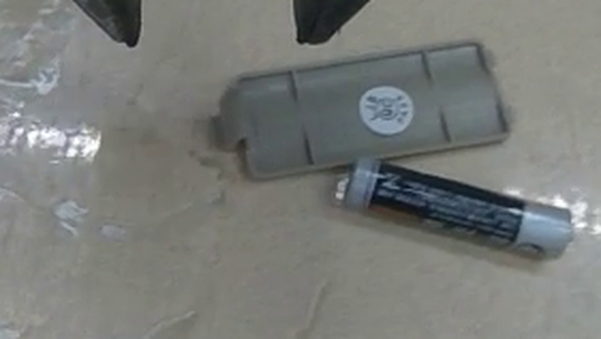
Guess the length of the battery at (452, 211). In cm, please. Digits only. 4.6
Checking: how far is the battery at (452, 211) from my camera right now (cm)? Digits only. 16.2
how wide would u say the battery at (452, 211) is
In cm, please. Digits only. 1.1
